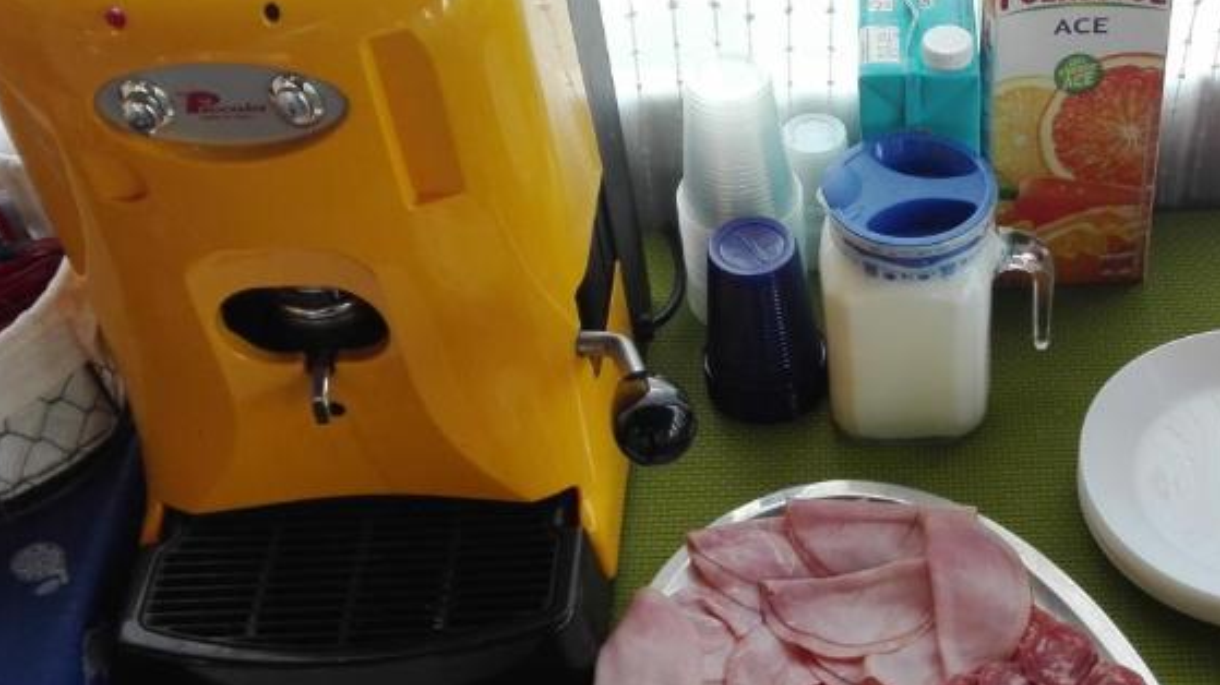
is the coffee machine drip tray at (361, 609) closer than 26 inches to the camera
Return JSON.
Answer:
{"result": false}
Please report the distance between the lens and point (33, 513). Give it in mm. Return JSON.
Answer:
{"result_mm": 1192}
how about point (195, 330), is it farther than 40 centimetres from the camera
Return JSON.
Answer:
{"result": true}
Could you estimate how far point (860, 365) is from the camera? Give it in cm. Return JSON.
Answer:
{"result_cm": 128.3}
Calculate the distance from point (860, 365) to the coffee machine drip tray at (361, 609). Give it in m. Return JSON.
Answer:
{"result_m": 0.295}
